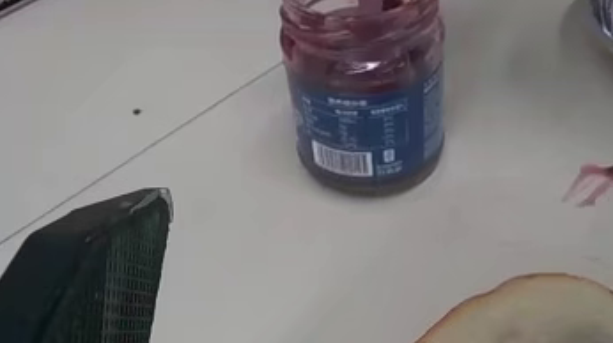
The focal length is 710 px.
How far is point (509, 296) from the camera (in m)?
0.218
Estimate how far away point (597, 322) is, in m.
0.209
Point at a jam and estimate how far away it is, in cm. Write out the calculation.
Position in the image: (365, 29)
Edge pixels: (286, 68), (442, 68)
Span in pixels = 442 − 286 = 156 px
Real span ≈ 5.4 cm
Depth = focal length × real span / span in pixels = 710 × 5.4 / 156 = 24.6 cm
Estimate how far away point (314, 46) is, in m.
0.229
